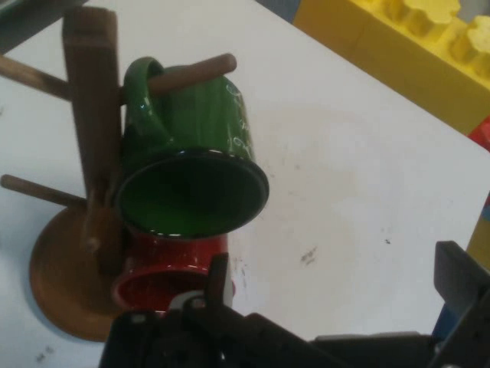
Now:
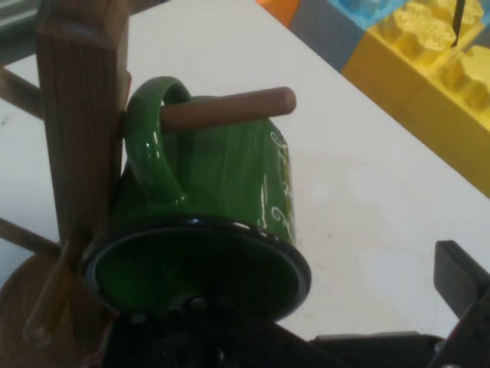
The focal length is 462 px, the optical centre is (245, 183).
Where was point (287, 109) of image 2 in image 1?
[231, 67]
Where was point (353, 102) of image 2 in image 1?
[304, 48]
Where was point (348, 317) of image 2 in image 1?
[321, 230]
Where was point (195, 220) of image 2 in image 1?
[182, 151]
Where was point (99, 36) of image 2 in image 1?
[103, 41]
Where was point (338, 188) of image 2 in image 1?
[300, 126]
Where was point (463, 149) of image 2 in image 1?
[413, 74]
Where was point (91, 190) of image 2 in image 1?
[107, 147]
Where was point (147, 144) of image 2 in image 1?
[141, 106]
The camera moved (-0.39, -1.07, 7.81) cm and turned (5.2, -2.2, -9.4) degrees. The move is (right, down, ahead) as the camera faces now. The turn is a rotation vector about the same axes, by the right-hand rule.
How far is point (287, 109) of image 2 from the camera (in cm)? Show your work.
Match in image 1: (231, 67)
Lens distortion: small
With the camera's turn undone = (231, 67) rotated by (-5.2, 2.2, 9.4) degrees = (264, 111)
Shift in x = 264 − 287 = -23 px
Pixels from centre = 264 − 245 = 19 px
Depth = (focal length × move right − pixels from centre × move ahead) ÷ shift = (462 × (-0.39) − 19 × 7.81) ÷ (-23) = (-180.18 − 148.39) ÷ (-23) = -328.57 ÷ (-23) = 14.3 cm
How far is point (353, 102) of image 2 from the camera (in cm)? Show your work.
Match in image 1: (304, 48)
Lens distortion: small
With the camera's turn undone = (304, 48) rotated by (-5.2, 2.2, 9.4) degrees = (338, 104)
Shift in x = 338 − 353 = -15 px
Pixels from centre = 338 − 245 = 93 px
Depth = (focal length × move right − pixels from centre × move ahead) ÷ shift = (462 × (-0.39) − 93 × 7.81) ÷ (-15) = (-180.18 − 726.33) ÷ (-15) = -906.51 ÷ (-15) = 60.4 cm
